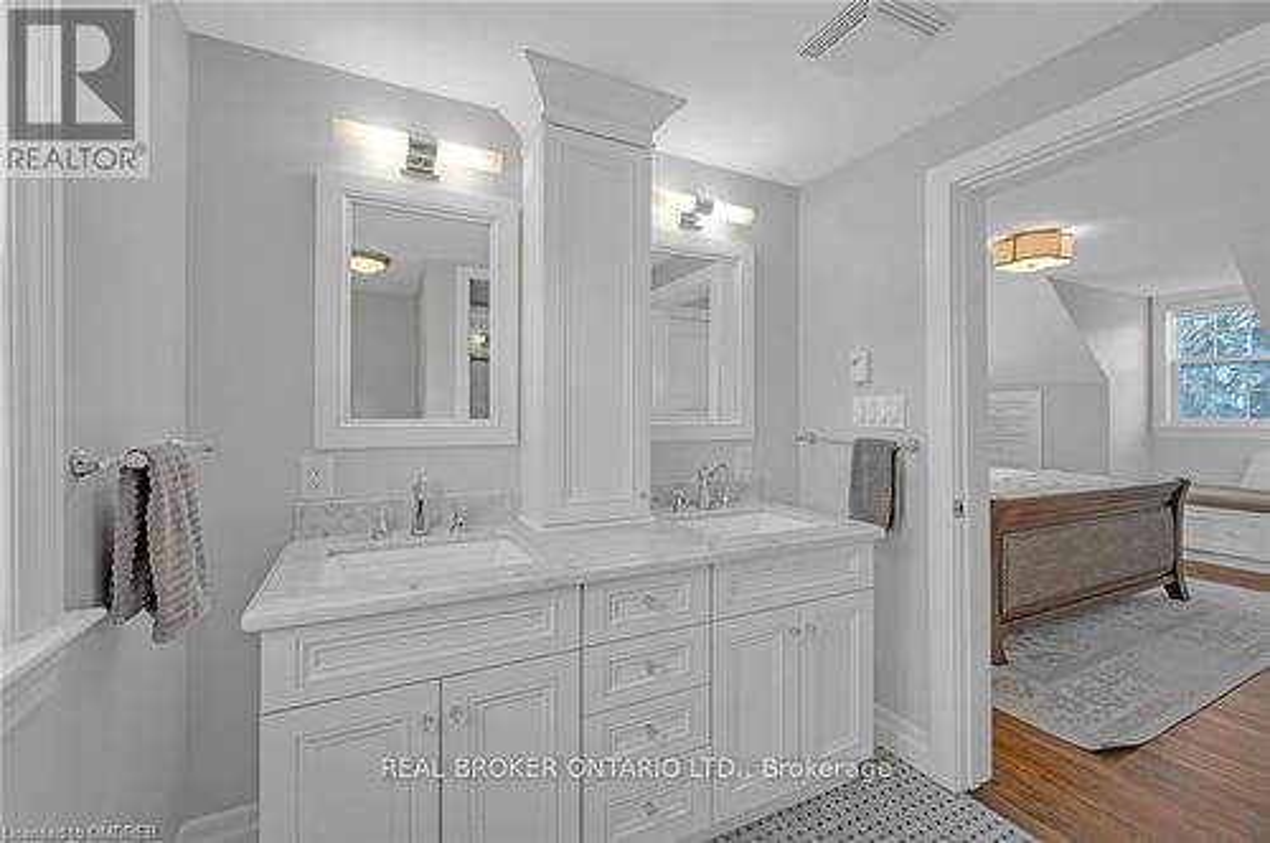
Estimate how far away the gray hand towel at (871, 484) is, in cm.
215.2
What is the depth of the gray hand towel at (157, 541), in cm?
107.2
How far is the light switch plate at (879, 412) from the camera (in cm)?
222.3
